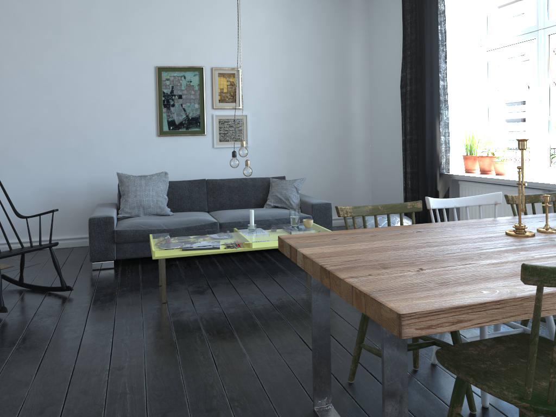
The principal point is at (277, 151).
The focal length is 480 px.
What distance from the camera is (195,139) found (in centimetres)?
570

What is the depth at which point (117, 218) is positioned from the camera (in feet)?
16.5

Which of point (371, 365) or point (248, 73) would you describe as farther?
point (248, 73)

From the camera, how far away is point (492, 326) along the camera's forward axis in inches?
112

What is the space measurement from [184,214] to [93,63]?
2021 millimetres

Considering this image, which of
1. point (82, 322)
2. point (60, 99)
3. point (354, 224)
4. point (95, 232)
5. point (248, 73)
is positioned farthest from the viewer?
point (248, 73)

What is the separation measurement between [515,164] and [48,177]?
4846mm

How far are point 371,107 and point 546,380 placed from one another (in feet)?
16.8

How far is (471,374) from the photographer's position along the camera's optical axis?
1391 millimetres

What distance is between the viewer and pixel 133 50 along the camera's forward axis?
18.0ft

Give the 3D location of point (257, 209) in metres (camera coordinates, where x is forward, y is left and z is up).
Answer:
(5.28, 0.23, -0.64)

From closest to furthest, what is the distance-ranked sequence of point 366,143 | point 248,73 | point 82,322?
point 82,322
point 248,73
point 366,143

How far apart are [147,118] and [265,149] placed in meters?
1.46

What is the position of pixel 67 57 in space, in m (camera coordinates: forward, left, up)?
(5.28, 2.32, 1.03)

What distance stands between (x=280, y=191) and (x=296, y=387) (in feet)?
10.5

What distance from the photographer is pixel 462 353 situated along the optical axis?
153 centimetres

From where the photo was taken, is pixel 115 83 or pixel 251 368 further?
pixel 115 83

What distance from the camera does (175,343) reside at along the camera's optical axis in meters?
2.71

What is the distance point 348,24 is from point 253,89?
1.56 meters

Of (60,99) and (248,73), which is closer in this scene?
(60,99)

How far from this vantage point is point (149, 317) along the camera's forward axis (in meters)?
3.12

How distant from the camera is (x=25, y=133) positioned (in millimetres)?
5171

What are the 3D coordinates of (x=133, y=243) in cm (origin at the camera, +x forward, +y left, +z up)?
(441, 133, -85)
